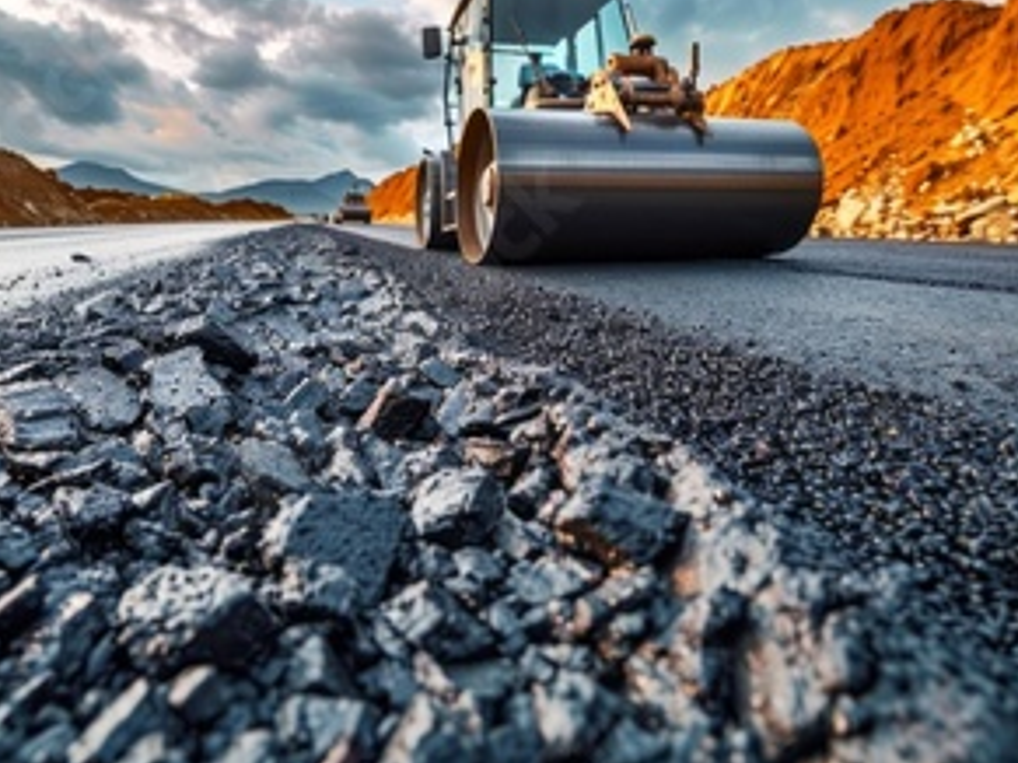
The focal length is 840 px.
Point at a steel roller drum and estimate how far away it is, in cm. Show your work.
Location: (631, 187)
Opposite edges: (460, 190), (820, 187)
Apparent size = sqrt((820 - 460)**2 + (190 - 187)**2) = 360 px
True size ~ 209.7 cm
Depth = focal length * true size / apparent size = 840 * 209.7 / 360 = 489.3 cm
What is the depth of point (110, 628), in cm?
156.4
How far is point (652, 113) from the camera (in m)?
5.02
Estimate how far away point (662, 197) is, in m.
4.82
